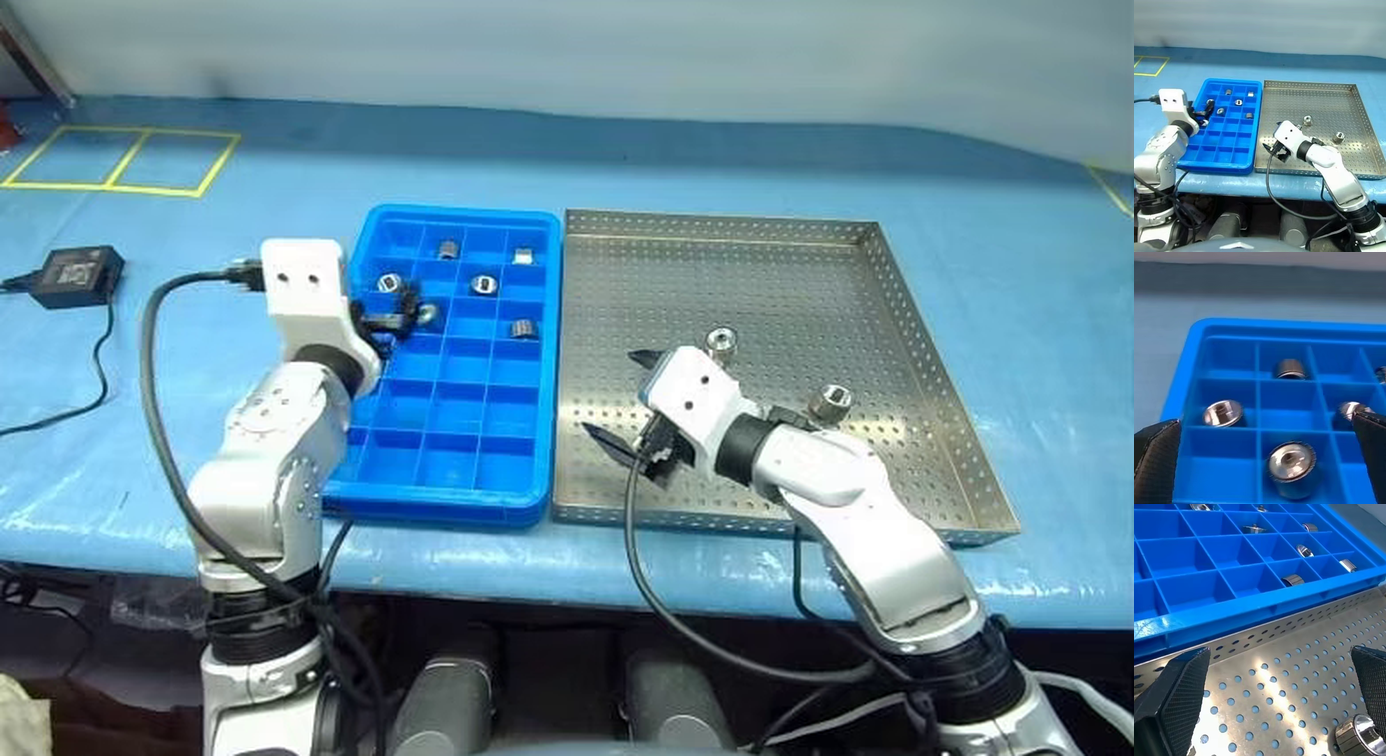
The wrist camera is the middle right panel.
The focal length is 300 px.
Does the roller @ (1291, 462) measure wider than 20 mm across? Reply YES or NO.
YES
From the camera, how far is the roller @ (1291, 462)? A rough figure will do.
Approximately 203 mm
